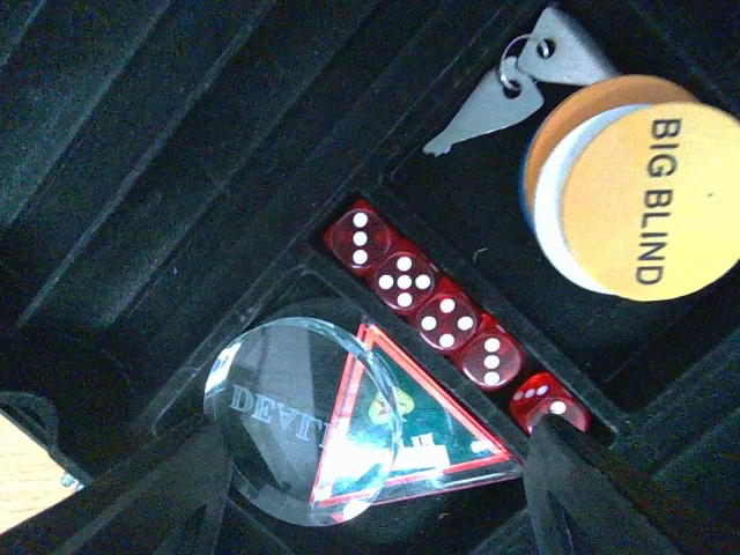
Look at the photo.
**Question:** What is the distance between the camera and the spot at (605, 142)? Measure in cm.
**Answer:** Approximately 10.7 cm.

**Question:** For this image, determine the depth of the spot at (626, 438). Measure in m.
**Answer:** Approximately 0.125 m.

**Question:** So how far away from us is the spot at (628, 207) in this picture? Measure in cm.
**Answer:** Approximately 11.0 cm.

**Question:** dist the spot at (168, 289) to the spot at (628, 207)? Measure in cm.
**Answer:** Approximately 13.2 cm.

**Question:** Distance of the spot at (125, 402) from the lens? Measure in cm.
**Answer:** Approximately 14.2 cm.

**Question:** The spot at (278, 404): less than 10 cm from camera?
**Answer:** No.

